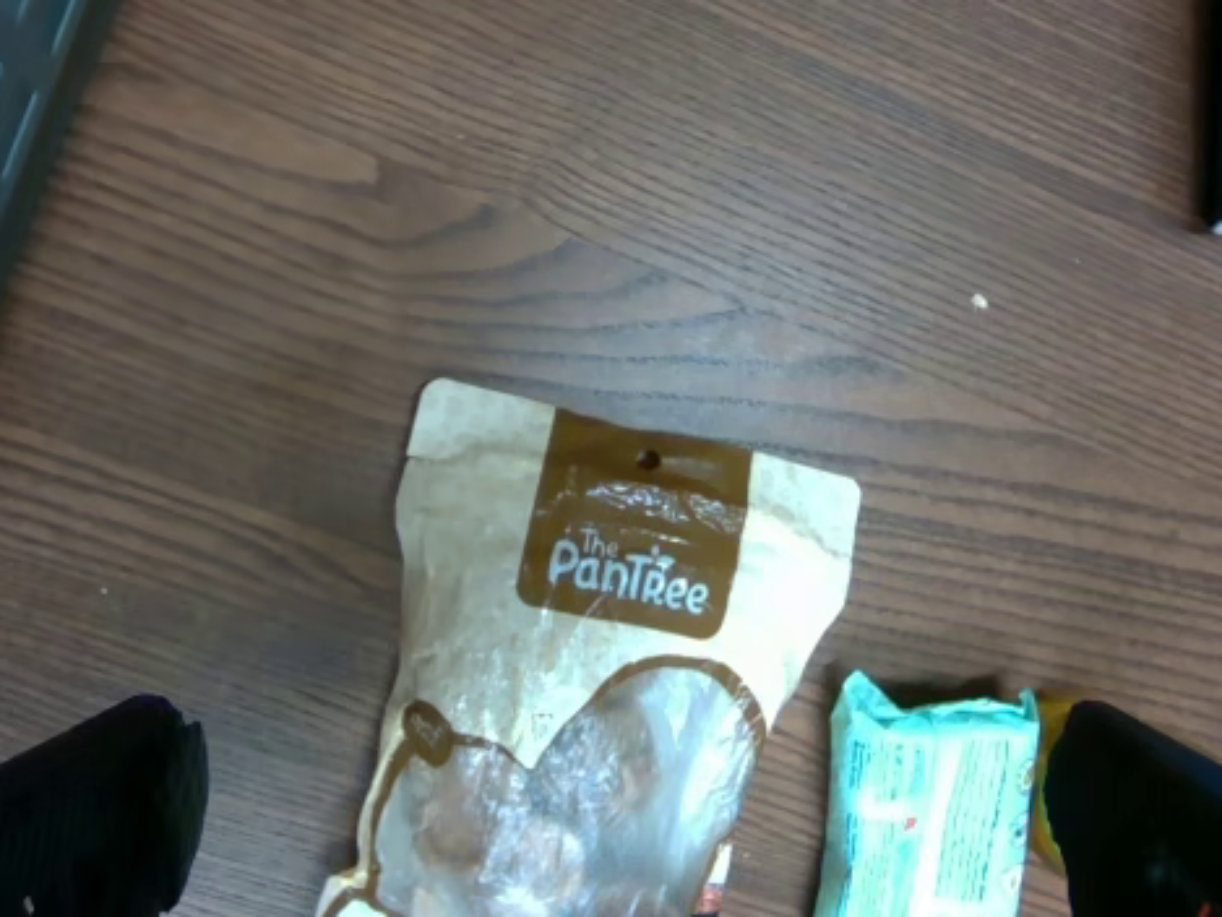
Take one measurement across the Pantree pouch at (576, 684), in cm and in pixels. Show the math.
Real size ≈ 12.7 cm
Endpoints: (403, 651), (771, 722)
Size in pixels = √((771 − 403)² + (722 − 651)²) = 375 px
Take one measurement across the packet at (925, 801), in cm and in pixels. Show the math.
Real size ≈ 6.9 cm
Endpoints: (833, 794), (1028, 810)
Size in pixels = √((1028 − 833)² + (810 − 794)²) = 196 px
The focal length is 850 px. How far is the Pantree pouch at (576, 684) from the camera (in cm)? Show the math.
Depth = focal length × real size / size in pixels = 850 × 12.7 / 375 = 28.8 cm
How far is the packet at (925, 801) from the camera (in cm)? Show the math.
Depth = focal length × real size / size in pixels = 850 × 6.9 / 196 = 29.9 cm
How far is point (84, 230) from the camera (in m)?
0.270
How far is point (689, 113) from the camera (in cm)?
29.3
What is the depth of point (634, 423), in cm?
29.7
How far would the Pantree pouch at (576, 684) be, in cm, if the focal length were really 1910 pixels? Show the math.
Depth = focal length × real size / size in pixels = 1910 × 12.7 / 375 = 64.7 cm
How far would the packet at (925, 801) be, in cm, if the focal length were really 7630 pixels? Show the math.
Depth = focal length × real size / size in pixels = 7630 × 6.9 / 196 = 268.6 cm
